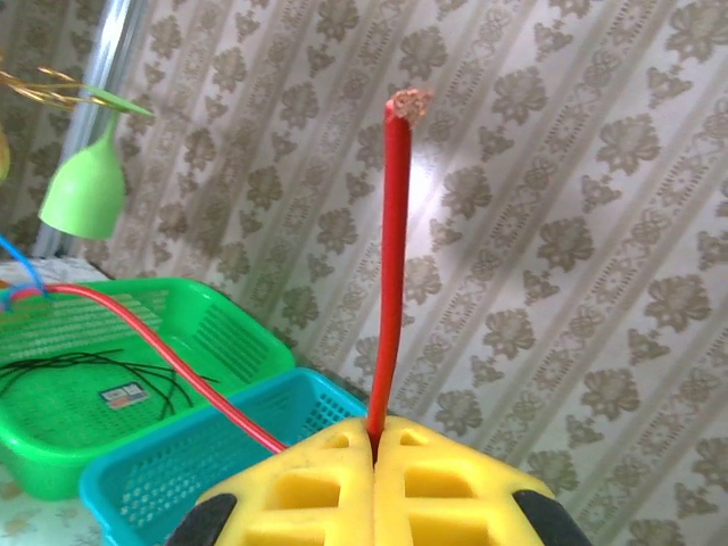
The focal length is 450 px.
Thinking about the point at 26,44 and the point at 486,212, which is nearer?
the point at 486,212

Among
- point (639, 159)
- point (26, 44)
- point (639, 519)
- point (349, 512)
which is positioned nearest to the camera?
point (349, 512)

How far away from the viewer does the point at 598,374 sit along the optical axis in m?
0.554

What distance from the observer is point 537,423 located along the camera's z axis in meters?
0.586

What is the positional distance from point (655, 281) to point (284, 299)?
1.664ft

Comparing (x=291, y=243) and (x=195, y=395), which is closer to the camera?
(x=195, y=395)

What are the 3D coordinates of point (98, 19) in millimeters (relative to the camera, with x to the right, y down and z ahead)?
(-440, -413, 718)

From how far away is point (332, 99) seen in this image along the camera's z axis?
0.642 meters

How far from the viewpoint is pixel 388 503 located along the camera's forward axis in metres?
0.061

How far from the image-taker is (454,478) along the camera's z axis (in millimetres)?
72

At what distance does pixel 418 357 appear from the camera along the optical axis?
2.085ft

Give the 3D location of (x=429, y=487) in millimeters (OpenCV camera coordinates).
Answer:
(10, 36, 73)

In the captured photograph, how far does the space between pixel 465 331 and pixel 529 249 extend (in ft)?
0.452

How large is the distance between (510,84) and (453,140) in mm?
96

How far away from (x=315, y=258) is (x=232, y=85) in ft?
1.005

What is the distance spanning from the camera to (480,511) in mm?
59

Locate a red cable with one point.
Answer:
(390, 273)

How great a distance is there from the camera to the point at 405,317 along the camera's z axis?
63.8 cm
